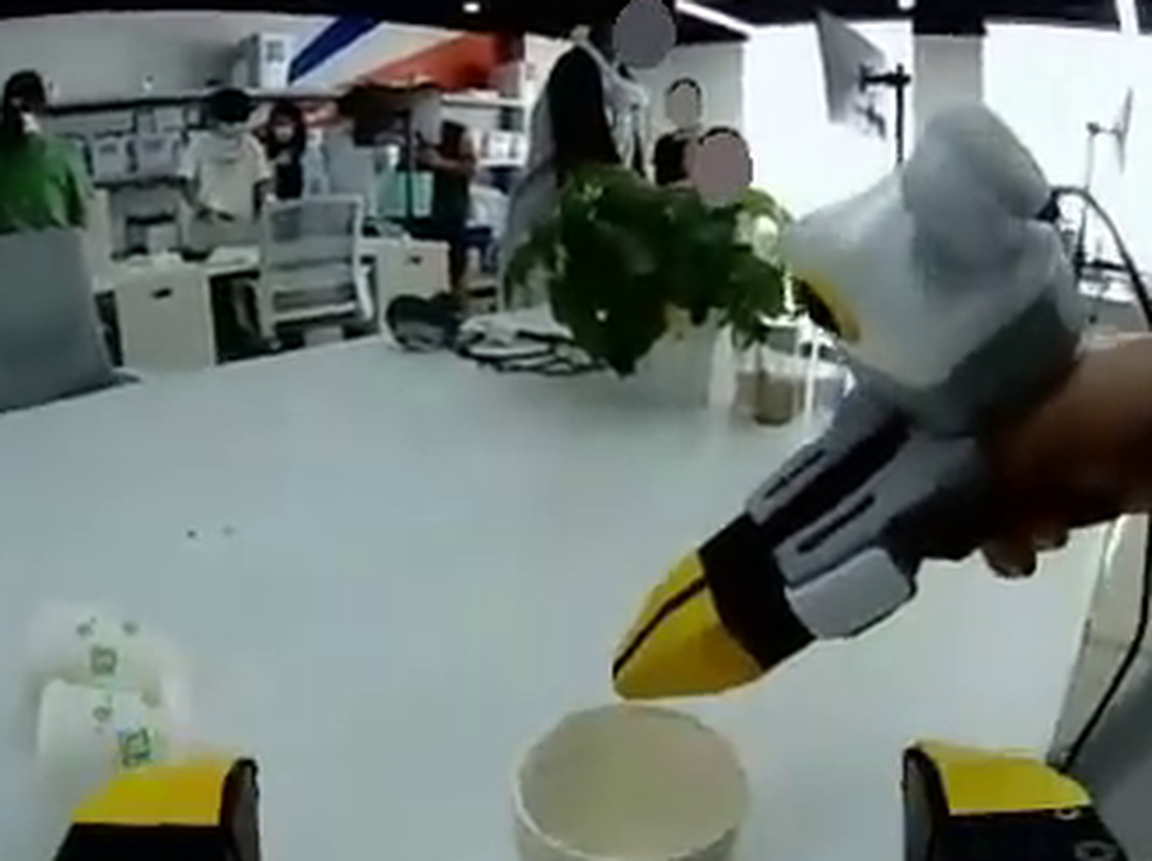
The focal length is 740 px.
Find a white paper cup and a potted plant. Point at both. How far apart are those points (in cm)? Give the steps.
White paper cup: at (632, 799), depth ≈ 22.5 cm
Potted plant: at (646, 267), depth ≈ 81.1 cm
Gap across the image ≈ 29.8 cm
Depth gap = 81.1 - 22.5 = 58.6 cm
Straight-line distance = √(gap across the image² + depth gap²) = √(29.8² + 58.6²) = 65.7 cm
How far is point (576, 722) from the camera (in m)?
0.238
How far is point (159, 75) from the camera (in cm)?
433.7
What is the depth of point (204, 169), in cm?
381.0
